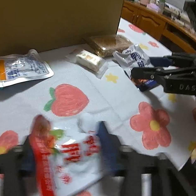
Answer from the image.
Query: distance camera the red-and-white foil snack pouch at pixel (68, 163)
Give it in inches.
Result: ~4.0 in
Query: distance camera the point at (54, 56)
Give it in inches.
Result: ~7.7 in
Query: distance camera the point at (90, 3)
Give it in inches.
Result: ~6.8 in
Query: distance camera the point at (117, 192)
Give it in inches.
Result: ~3.8 in
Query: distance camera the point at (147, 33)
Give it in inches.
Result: ~48.8 in
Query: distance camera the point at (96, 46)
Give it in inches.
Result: ~8.2 in
